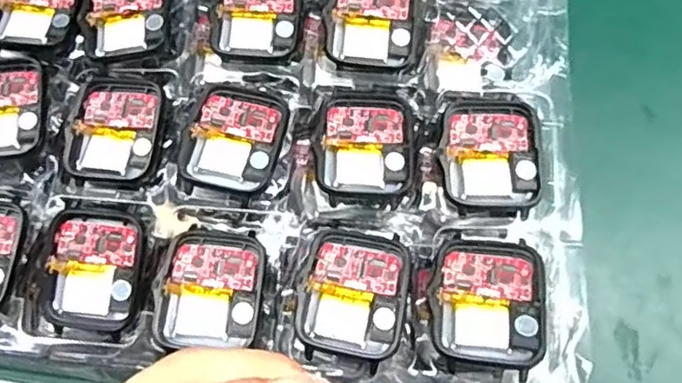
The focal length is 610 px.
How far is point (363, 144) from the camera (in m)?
0.237
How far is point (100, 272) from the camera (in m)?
0.225
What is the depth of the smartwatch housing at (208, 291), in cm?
22.0
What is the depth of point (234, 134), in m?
0.235
